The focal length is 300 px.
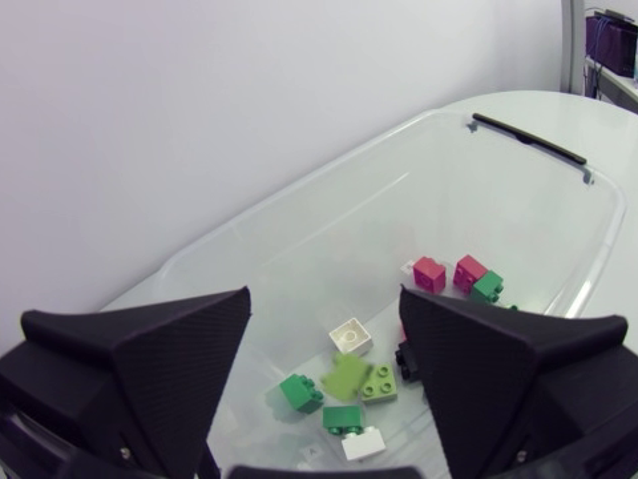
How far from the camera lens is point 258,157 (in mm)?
480

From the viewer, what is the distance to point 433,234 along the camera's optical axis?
1.001 ft

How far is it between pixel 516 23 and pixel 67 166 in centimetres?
118.6

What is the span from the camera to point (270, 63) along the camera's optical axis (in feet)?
1.319

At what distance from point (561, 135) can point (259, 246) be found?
0.613m

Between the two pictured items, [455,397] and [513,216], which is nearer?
[455,397]

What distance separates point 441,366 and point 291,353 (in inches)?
8.74

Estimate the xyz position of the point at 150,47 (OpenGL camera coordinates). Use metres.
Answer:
(-0.231, 0.254, -0.300)

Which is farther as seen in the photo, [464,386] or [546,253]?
[546,253]

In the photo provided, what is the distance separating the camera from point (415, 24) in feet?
1.566

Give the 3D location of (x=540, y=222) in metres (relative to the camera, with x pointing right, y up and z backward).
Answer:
(0.185, 0.010, -0.203)

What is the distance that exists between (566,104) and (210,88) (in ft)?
2.630

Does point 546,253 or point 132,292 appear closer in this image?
point 546,253

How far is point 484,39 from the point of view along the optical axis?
1.926 ft

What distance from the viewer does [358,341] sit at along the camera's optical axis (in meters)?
0.283

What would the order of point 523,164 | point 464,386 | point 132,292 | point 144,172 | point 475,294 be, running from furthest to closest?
point 132,292
point 144,172
point 475,294
point 523,164
point 464,386

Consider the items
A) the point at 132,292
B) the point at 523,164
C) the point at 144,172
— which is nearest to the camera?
the point at 523,164

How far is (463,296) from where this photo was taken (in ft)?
0.974

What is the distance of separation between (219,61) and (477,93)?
0.680 meters

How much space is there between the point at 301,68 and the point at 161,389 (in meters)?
0.488

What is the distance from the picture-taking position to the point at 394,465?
20.4 cm

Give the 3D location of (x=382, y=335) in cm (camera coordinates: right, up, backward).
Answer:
(6.5, -10.1, -29.8)

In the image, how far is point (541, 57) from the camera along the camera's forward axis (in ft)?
2.524
